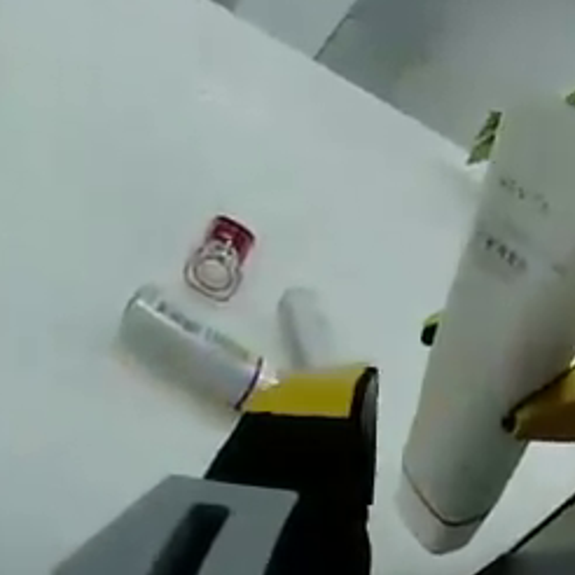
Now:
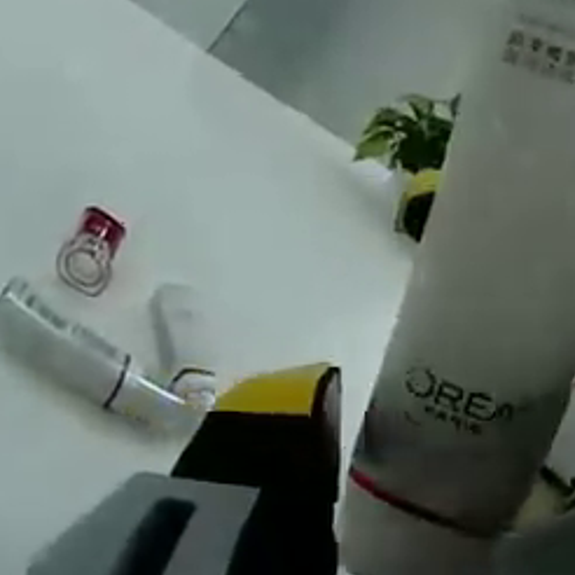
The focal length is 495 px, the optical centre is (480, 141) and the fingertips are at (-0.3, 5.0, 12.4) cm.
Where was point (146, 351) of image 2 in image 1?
[277, 354]
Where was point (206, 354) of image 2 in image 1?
[333, 355]
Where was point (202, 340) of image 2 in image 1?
[330, 341]
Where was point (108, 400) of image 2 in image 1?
[240, 402]
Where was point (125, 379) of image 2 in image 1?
[257, 381]
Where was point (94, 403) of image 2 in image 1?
[226, 404]
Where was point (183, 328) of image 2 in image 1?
[314, 330]
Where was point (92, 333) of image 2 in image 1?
[224, 336]
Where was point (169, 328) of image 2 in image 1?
[299, 331]
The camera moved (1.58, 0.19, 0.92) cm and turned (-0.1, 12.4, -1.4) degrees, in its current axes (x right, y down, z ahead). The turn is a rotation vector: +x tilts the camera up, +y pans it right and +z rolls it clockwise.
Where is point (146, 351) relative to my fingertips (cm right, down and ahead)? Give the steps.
Same point in image 1: (277, 354)
Lens distortion: too large to triangulate
Estimated depth: about 24.8 cm
Right of the camera: about -22.0 cm
Down from the camera: about 13.8 cm
Offset = (right, down, depth) - fingertips = (-22.0, 13.8, 24.8) - (-0.3, 5.0, 12.4) = (-21.7, 8.8, 12.4) cm
Would the fingertips close on that exact spot? no
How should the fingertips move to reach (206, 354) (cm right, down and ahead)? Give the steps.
Same point in image 1: (333, 355)
Lens distortion: too large to triangulate
Estimated depth: about 26.7 cm
Right of the camera: about -18.0 cm
Down from the camera: about 13.9 cm
Offset = (right, down, depth) - fingertips = (-18.0, 13.9, 26.7) - (-0.3, 5.0, 12.4) = (-17.7, 8.9, 14.3) cm
Would the fingertips close on that exact spot? no
